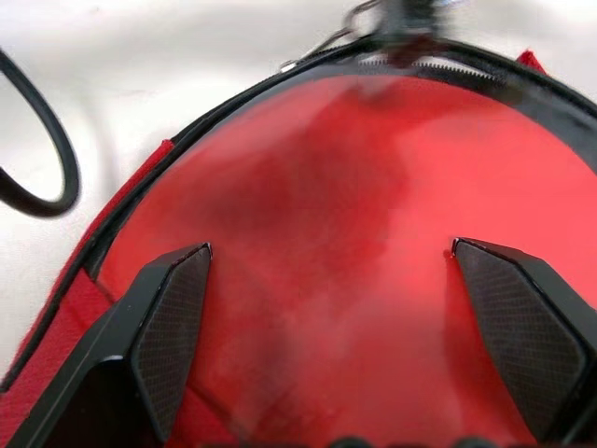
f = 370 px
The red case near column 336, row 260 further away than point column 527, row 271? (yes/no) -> Yes.
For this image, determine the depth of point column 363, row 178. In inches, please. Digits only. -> 4.4
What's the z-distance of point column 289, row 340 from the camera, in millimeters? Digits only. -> 93
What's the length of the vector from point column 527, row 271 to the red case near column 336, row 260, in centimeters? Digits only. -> 4.5
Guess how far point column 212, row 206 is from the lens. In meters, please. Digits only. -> 0.110
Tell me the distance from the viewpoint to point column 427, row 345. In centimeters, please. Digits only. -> 9.1
